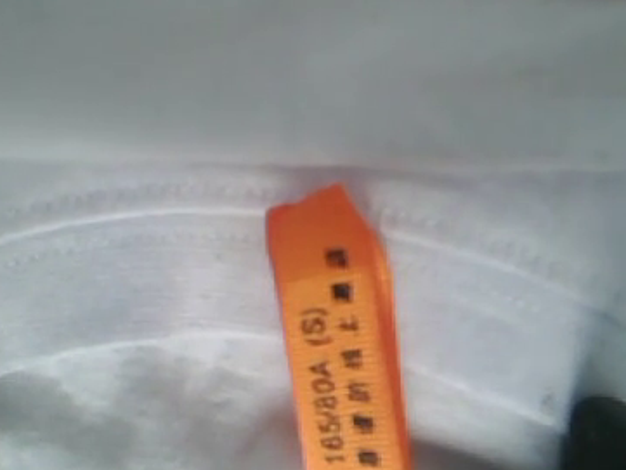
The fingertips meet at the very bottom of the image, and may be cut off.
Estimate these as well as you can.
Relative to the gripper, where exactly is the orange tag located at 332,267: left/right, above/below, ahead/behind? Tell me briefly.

Approximately 0.7 cm right, 3.1 cm up and 0.6 cm back.

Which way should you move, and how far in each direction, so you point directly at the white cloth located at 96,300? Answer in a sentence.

It needs 2.4 cm left and 2.1 cm up.

